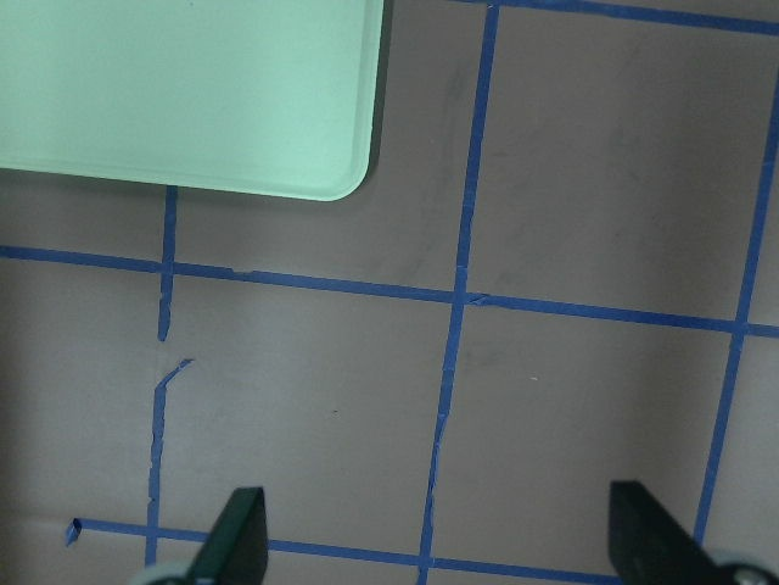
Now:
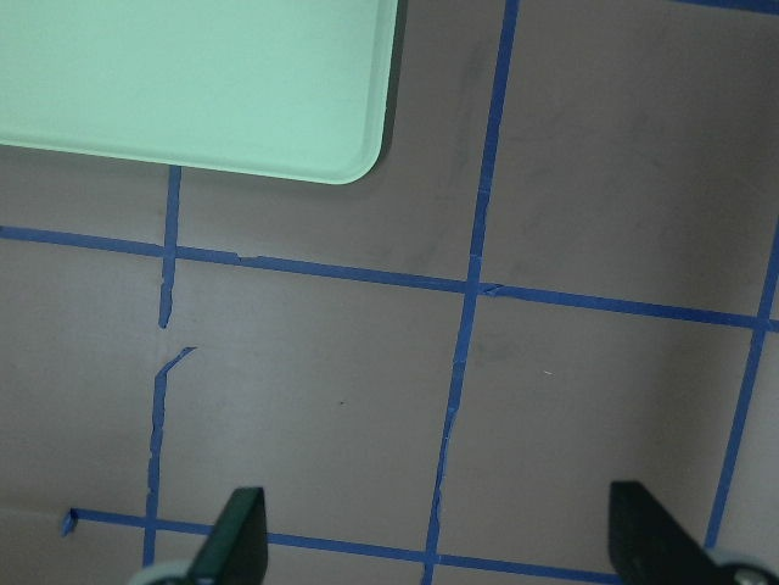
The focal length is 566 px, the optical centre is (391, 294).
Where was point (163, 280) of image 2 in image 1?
[162, 296]
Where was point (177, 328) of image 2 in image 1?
[175, 341]
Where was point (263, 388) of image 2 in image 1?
[259, 398]
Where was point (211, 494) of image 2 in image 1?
[210, 502]
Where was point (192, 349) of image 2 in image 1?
[191, 361]
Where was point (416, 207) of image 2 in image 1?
[404, 221]
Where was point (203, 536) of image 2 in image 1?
[203, 542]
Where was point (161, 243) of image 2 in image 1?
[159, 260]
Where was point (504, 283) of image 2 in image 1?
[490, 292]
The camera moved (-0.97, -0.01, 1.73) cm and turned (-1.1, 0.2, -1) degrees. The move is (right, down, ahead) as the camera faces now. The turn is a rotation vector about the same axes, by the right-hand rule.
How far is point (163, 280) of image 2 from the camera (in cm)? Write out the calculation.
Match in image 1: (162, 296)
Lens distortion: small
Corrected for the turn = (162, 296) rotated by (1.1, -0.2, 1) degrees = (160, 281)
Disparity in x = 160 - 163 = -3 px, too small to triangulate
Depth ≈ 45.6 cm
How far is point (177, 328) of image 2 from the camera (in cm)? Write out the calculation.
Match in image 1: (175, 341)
Lens distortion: small
Corrected for the turn = (175, 341) rotated by (1.1, -0.2, 1) degrees = (172, 326)
Disparity in x = 172 - 177 = -5 px, too small to triangulate
Depth ≈ 46.2 cm
